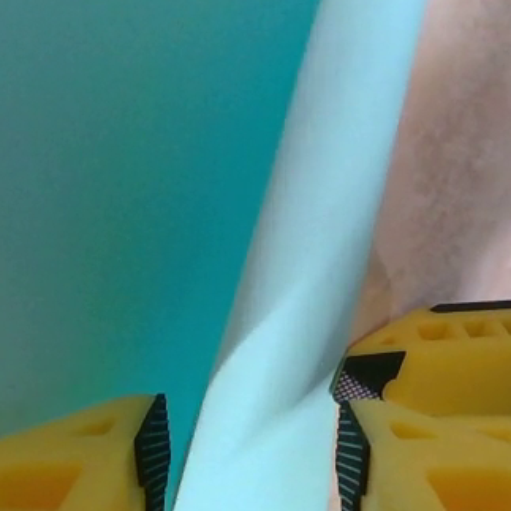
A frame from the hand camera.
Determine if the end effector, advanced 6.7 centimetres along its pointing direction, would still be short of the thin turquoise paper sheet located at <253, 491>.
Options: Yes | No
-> No
